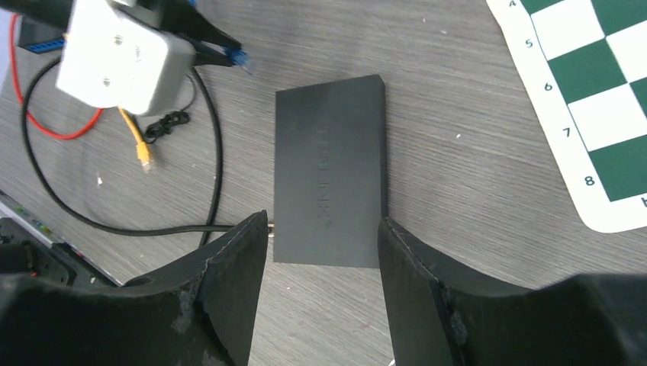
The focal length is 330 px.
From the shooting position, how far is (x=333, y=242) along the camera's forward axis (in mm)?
274

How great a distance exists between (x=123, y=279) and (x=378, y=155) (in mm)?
357

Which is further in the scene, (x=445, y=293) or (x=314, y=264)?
(x=314, y=264)

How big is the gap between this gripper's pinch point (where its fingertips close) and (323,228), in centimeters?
13.1

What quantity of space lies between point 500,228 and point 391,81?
0.498ft

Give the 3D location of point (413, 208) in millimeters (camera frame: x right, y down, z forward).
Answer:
(74, 20, 276)

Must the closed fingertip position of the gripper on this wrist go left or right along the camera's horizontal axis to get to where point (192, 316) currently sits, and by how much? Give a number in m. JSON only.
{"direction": "left", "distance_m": 0.024}

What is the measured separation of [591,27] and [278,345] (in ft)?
1.201

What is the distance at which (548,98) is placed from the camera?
243 mm

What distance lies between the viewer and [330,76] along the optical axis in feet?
1.041

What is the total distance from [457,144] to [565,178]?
0.257ft

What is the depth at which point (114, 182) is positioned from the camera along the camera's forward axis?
429mm

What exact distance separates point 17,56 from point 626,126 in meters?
0.813

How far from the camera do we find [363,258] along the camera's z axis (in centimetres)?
26.4

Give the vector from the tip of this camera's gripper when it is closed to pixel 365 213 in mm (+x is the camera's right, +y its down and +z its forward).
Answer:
(36, 7, 117)

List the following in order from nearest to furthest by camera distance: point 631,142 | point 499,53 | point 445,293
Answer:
point 445,293 → point 631,142 → point 499,53

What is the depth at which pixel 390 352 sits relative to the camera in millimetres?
273

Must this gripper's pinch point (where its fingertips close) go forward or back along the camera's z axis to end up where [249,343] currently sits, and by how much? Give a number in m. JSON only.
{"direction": "back", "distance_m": 0.032}

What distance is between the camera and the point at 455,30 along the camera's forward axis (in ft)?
0.903

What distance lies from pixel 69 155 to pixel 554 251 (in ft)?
1.946

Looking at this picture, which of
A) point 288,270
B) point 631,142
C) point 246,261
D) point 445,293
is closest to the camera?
point 445,293

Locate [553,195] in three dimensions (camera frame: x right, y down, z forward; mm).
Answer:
(166, 8, 238)

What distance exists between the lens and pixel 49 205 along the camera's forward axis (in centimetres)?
48.0

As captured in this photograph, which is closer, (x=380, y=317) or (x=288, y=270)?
(x=380, y=317)

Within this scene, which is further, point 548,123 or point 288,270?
point 288,270

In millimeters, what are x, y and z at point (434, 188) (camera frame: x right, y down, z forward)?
(89, 4, 271)

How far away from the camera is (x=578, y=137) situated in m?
0.234
